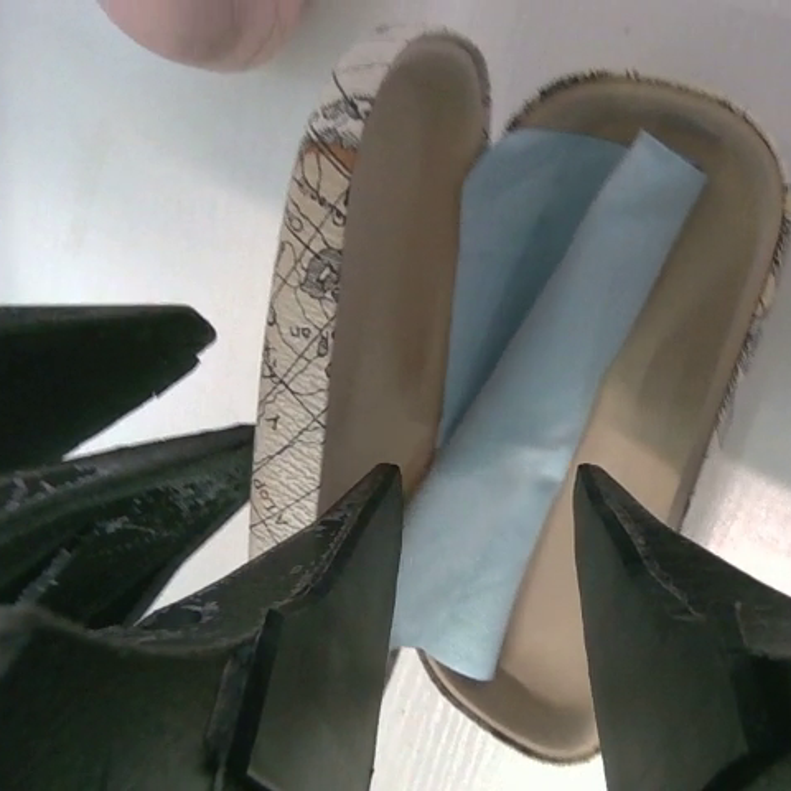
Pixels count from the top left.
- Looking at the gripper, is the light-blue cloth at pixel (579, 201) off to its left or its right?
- right
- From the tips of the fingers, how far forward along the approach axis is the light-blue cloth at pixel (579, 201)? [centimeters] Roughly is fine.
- 4 centimeters
